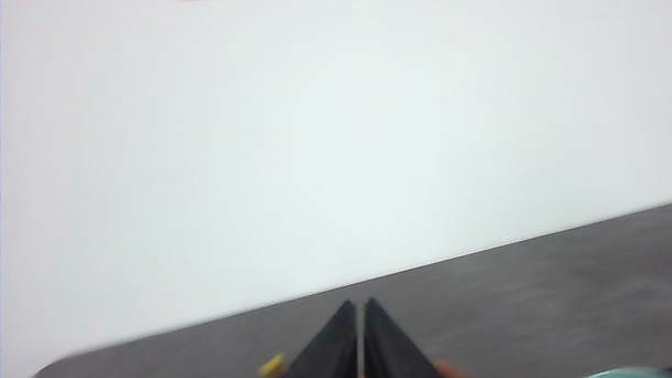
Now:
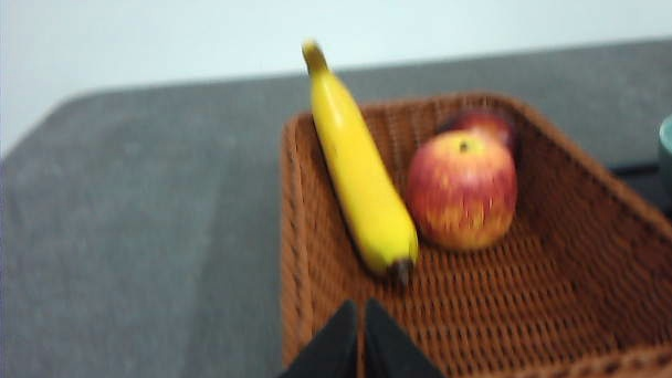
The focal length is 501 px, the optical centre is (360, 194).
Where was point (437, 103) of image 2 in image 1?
hidden
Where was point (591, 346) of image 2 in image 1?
out of view
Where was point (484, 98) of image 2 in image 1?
hidden
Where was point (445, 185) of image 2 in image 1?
out of view
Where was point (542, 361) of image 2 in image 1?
out of view
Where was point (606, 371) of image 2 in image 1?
out of view
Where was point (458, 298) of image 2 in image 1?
out of view
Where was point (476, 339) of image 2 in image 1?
out of view
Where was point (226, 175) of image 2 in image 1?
out of view
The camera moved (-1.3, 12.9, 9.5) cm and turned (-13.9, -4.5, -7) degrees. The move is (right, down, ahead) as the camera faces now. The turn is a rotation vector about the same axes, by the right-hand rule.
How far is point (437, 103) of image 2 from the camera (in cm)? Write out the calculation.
In image 1: hidden, so can't triangulate
Depth ≈ 42.2 cm
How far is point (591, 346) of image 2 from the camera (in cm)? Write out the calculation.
In image 1: out of view, so can't triangulate
Depth ≈ 26.0 cm
